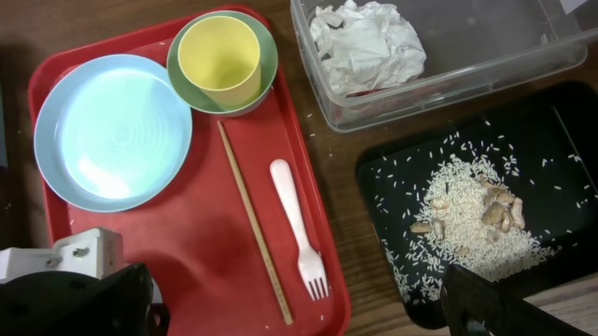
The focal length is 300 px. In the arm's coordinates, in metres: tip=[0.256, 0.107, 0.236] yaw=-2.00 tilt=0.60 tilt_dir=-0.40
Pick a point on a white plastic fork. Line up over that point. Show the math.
White plastic fork: at (310, 262)
Going straight down, the gripper lands at: (300, 237)
Error right in the image ≈ 0.012 m
Error up in the image ≈ -0.025 m
Image right, in the arm's axes = (cos(yaw), sin(yaw)) = (cos(-2.00), sin(-2.00)) = (-0.416, -0.909)
Image up, in the arm's axes = (-sin(yaw), cos(yaw)) = (0.909, -0.416)
Move = error right × image right + error up × image up = 0.012 × (-0.416, -0.909) + (-0.025) × (0.909, -0.416) = (-0.028, -0.001) m
Target = tip + move = (0.256, 0.107) + (-0.028, -0.001) = (0.228, 0.106) m
Distance to move = √((-0.028)² + (-0.001)²) = 0.028 m
Lined up before moving (within 0.02 m)? 0.028 ≥ 0.02, so no
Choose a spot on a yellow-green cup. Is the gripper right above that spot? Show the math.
Yellow-green cup: at (219, 48)
Going straight down, the gripper lands at: (300, 237)
Error right in the image ≈ -0.081 m
Error up in the image ≈ 0.184 m
Image right, in the arm's axes = (cos(yaw), sin(yaw)) = (cos(-2.00), sin(-2.00)) = (-0.416, -0.909)
Image up, in the arm's axes = (-sin(yaw), cos(yaw)) = (0.909, -0.416)
Move = error right × image right + error up × image up = -0.081 × (-0.416, -0.909) + 0.184 × (0.909, -0.416) = (0.201, -0.003) m
Target = tip + move = (0.256, 0.107) + (0.201, -0.003) = (0.457, 0.104) m
Distance to move = √(0.201² + (-0.003)²) = 0.201 m
Lined up (within 0.02 m)? 0.201 ≥ 0.02, so no
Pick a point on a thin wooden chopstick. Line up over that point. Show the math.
Thin wooden chopstick: at (258, 234)
Going straight down, the gripper lands at: (300, 237)
Error right in the image ≈ -0.046 m
Error up in the image ≈ 0.002 m
Image right, in the arm's axes = (cos(yaw), sin(yaw)) = (cos(-2.00), sin(-2.00)) = (-0.416, -0.909)
Image up, in the arm's axes = (-sin(yaw), cos(yaw)) = (0.909, -0.416)
Move = error right × image right + error up × image up = -0.046 × (-0.416, -0.909) + 0.002 × (0.909, -0.416) = (0.021, 0.041) m
Target = tip + move = (0.256, 0.107) + (0.021, 0.041) = (0.277, 0.148) m
Distance to move = √(0.021² + 0.041²) = 0.046 m
Lined up before moving (within 0.02 m)? 0.046 ≥ 0.02, so no
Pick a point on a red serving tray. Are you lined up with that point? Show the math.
Red serving tray: at (188, 234)
Going straight down, the gripper lands at: (300, 237)
Error right in the image ≈ -0.126 m
Error up in the image ≈ 0.001 m
Image right, in the arm's axes = (cos(yaw), sin(yaw)) = (cos(-2.00), sin(-2.00)) = (-0.416, -0.909)
Image up, in the arm's axes = (-sin(yaw), cos(yaw)) = (0.909, -0.416)
Move = error right × image right + error up × image up = -0.126 × (-0.416, -0.909) + 0.001 × (0.909, -0.416) = (0.053, 0.114) m
Target = tip + move = (0.256, 0.107) + (0.053, 0.114) = (0.309, 0.221) m
Distance to move = √(0.053² + 0.114²) = 0.126 m
Lined up (within 0.02 m)? 0.126 ≥ 0.02, so no
